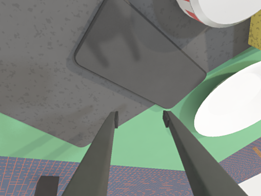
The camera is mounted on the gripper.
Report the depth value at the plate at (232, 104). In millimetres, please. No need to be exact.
258 mm

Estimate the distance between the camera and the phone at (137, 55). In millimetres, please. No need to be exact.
155 mm

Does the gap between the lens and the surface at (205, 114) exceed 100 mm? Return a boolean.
true

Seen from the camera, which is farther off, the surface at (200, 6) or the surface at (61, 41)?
the surface at (61, 41)

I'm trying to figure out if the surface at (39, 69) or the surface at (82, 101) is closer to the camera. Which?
the surface at (39, 69)

